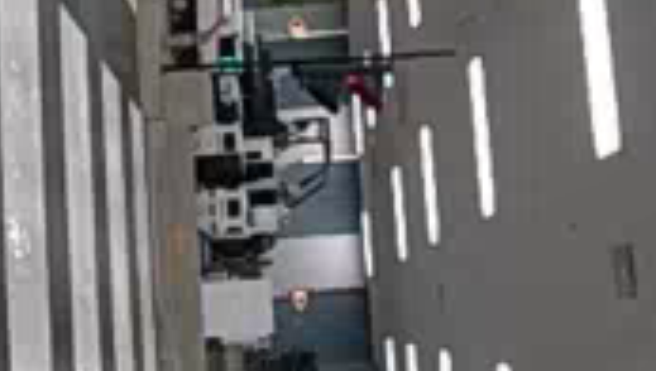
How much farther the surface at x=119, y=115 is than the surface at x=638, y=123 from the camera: 156 centimetres.
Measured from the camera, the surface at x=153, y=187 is 667 centimetres away.
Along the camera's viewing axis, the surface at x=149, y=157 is 664 centimetres out.
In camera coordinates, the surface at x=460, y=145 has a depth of 753 centimetres.
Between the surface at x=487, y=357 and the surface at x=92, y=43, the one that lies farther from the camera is the surface at x=487, y=357.
